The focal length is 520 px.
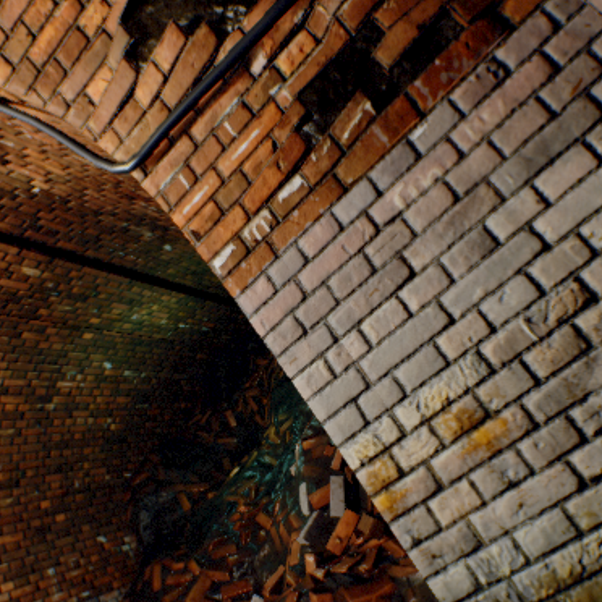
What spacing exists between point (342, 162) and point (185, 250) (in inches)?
154

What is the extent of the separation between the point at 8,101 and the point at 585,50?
8.08 feet

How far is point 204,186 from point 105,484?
5620 mm

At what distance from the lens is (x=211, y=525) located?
4.97 m

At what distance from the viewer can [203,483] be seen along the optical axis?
6.73m

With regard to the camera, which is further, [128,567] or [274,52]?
[128,567]

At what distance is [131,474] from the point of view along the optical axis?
6.71 metres

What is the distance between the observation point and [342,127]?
5.73 ft

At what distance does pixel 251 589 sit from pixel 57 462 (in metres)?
2.98

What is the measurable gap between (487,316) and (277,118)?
39.2 inches

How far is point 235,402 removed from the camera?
24.6ft

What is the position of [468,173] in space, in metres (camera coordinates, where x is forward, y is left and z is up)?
(1.58, -0.49, 0.36)

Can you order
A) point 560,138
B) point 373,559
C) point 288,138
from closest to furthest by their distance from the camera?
point 560,138, point 288,138, point 373,559

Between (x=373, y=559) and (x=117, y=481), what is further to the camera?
(x=117, y=481)

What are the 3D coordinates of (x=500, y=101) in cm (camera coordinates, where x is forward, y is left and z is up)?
(158, -57, 55)

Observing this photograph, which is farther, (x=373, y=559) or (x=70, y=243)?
(x=70, y=243)

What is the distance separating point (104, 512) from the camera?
6.18 meters

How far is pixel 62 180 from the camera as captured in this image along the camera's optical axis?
3837 millimetres

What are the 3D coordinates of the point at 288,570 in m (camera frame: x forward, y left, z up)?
(3.67, 0.10, -2.04)

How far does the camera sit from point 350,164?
68.8 inches

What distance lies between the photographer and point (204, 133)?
2.02 metres

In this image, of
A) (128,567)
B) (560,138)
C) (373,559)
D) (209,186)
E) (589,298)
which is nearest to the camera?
(589,298)

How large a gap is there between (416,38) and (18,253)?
3868 millimetres
